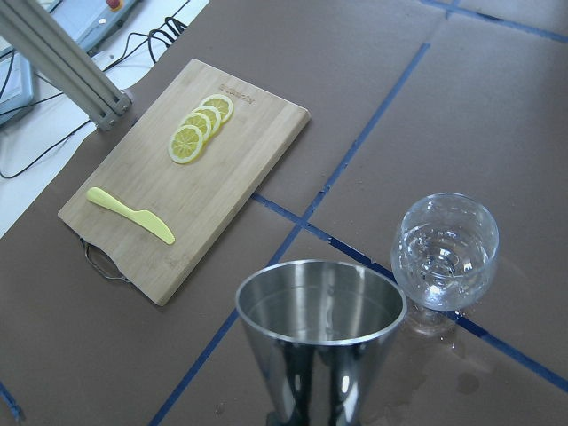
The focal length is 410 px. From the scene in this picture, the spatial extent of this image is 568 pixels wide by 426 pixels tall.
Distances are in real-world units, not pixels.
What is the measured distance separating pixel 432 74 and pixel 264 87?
0.245 m

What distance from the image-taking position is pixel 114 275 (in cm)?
56.4

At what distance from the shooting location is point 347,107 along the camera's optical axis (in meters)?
0.585

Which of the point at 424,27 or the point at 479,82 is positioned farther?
the point at 424,27

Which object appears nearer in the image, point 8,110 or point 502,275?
point 502,275

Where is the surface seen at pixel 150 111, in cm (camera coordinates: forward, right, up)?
(65.6, -21.3, 16.5)

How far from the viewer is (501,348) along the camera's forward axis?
418 millimetres

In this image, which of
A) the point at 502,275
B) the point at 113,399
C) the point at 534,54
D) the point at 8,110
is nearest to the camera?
the point at 502,275

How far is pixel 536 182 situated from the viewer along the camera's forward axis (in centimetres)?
47.7

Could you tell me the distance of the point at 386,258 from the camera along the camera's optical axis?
48.5 cm

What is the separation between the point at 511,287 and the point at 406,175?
17.5 centimetres

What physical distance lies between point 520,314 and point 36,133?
37.22 inches

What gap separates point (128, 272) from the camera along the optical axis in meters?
0.544

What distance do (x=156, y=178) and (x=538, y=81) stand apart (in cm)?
52.8

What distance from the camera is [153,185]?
23.33 inches

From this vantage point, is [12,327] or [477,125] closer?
[477,125]

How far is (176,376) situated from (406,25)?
583 mm

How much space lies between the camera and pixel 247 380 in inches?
18.41

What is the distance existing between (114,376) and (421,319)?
374 millimetres

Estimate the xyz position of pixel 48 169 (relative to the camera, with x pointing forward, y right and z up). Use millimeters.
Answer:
(833, -477, 92)

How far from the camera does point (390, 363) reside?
1.435 feet

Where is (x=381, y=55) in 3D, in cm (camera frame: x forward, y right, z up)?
(60.7, 14.2, 23.5)

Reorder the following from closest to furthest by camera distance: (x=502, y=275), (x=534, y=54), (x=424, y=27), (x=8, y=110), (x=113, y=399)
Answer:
(x=502, y=275), (x=113, y=399), (x=534, y=54), (x=424, y=27), (x=8, y=110)
